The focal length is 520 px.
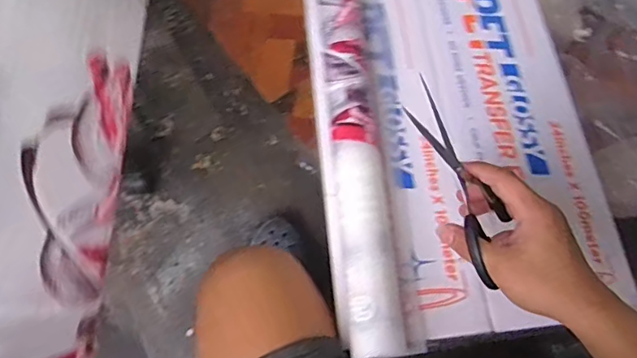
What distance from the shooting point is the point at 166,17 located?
4.290 feet

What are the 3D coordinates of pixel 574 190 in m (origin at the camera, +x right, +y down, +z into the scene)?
(0.281, 0.012, 0.560)

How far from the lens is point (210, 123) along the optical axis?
115.6cm

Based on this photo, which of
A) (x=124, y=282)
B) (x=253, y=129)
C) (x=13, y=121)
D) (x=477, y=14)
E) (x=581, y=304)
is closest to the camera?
(x=581, y=304)

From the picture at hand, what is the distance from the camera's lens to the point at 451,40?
0.64 meters

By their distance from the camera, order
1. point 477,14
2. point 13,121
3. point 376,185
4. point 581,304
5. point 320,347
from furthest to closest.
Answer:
1. point 477,14
2. point 376,185
3. point 320,347
4. point 13,121
5. point 581,304

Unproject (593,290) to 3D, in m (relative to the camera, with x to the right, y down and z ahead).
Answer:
(0.209, 0.084, 0.394)

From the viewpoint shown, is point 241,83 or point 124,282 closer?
point 124,282

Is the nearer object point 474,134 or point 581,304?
point 581,304

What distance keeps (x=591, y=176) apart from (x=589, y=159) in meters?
0.02

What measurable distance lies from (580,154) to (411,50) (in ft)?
0.76

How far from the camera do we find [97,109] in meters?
0.49

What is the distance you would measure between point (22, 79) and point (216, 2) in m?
0.91

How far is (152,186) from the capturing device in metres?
1.11

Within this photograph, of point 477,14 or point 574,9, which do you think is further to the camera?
point 574,9

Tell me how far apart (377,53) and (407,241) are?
23.7 centimetres

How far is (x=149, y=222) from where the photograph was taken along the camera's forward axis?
108.8cm

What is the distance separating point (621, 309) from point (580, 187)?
0.651 feet

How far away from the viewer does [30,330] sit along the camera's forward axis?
45.7 cm

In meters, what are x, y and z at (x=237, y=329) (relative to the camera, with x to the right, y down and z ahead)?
(-0.070, 0.130, 0.484)

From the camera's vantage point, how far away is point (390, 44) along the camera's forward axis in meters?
0.64

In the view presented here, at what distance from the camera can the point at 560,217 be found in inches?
16.81

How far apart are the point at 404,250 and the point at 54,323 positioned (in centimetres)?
32.3
